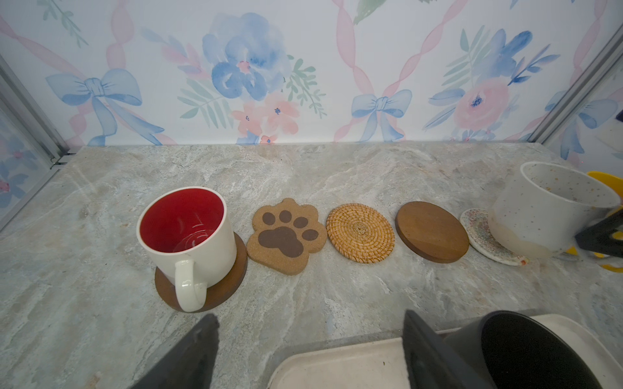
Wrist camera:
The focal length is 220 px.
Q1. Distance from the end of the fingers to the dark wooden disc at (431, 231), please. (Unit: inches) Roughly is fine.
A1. roughly 12 in

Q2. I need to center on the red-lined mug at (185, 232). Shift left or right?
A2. It's left for the red-lined mug at (185, 232).

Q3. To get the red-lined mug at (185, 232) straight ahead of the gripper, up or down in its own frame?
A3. The gripper should go down.

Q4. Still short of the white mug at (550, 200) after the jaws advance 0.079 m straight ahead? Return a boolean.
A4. True

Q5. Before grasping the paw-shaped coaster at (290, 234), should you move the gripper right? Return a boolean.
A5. False

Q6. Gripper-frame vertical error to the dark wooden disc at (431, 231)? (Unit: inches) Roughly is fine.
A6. It's 4 in down in the gripper's frame.

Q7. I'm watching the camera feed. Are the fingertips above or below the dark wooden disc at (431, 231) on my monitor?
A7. The fingertips appear below the dark wooden disc at (431, 231) in the picture.

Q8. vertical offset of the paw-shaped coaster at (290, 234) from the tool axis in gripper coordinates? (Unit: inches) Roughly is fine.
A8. It's 4 in down in the gripper's frame.

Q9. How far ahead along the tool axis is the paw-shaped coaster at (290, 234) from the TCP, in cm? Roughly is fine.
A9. About 21 cm along the axis.

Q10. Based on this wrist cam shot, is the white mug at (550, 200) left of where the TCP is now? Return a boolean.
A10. False

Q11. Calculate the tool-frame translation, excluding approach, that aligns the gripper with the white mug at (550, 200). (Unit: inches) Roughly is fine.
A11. Go 11 in right and 1 in down.

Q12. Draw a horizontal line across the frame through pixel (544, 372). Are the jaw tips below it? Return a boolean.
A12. False.

